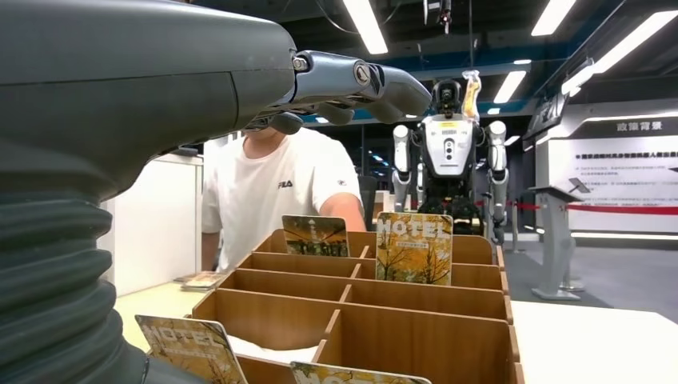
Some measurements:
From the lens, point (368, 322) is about 21.1 cm away.
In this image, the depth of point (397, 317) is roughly 20.5 cm.
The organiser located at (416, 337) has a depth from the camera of 20.1 cm.
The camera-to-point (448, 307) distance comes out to 22.1 cm.
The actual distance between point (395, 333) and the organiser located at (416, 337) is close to 1.3 cm.
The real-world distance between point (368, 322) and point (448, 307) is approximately 5.3 cm.
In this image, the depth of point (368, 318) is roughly 21.1 cm.
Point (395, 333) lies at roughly 20.6 cm from the camera.
